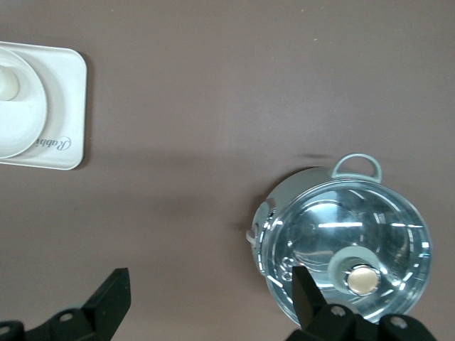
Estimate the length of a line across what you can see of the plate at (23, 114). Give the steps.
True span ≈ 16.6 cm
Edge pixels: (23, 60), (23, 150)
Span in the image = 150 − 60 = 90 px
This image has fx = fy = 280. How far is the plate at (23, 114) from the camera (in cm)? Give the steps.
Depth = focal length × true span / span in the image = 280 × 16.6 / 90 = 51.6 cm
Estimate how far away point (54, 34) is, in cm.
49.5
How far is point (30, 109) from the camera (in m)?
0.509
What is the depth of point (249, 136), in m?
0.511
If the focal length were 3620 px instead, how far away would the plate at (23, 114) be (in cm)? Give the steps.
Depth = focal length × true span / span in the image = 3620 × 16.6 / 90 = 667.7 cm
